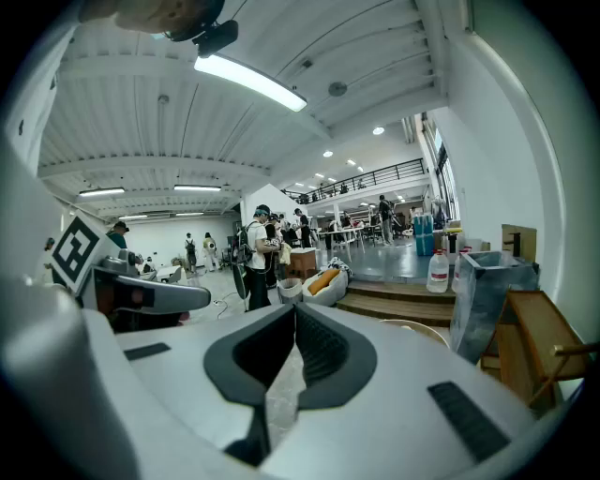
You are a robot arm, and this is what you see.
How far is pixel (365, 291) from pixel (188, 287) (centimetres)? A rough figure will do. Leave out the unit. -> 219
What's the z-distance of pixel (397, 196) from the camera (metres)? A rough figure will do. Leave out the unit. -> 6.27
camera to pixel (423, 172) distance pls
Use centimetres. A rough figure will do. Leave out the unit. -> 490
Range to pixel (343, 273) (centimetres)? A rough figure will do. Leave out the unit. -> 203
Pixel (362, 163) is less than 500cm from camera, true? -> No
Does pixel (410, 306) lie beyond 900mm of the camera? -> Yes
